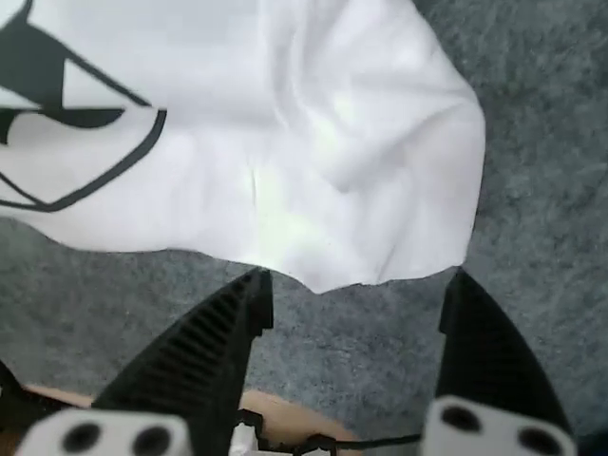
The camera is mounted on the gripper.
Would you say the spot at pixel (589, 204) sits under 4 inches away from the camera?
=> no
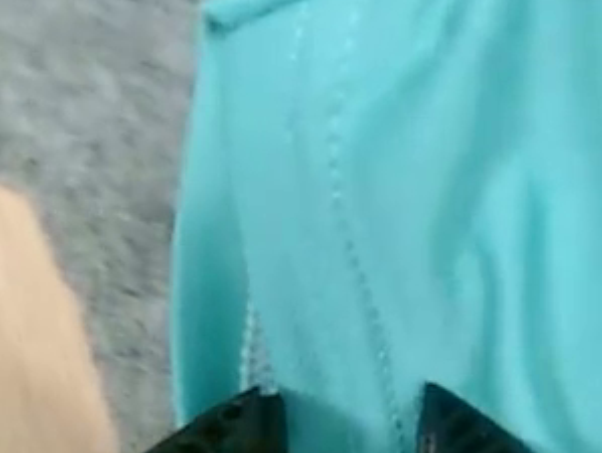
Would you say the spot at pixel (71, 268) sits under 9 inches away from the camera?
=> yes
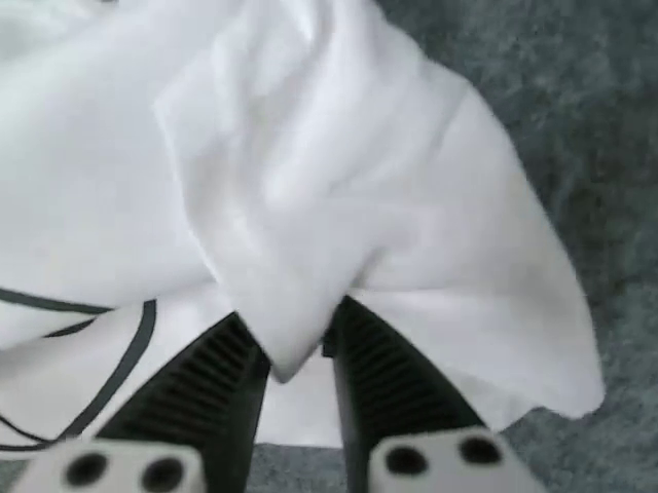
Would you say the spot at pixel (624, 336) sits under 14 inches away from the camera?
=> yes
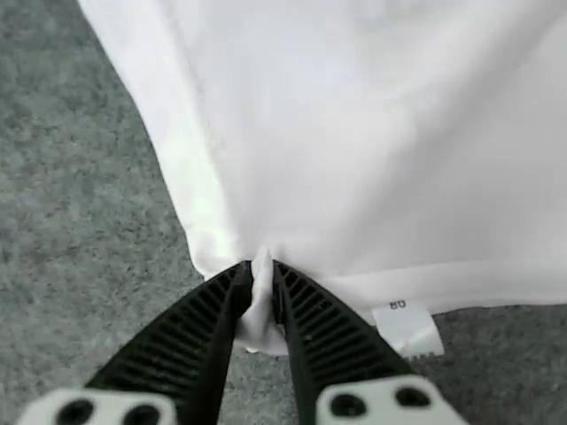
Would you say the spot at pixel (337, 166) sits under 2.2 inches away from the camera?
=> no
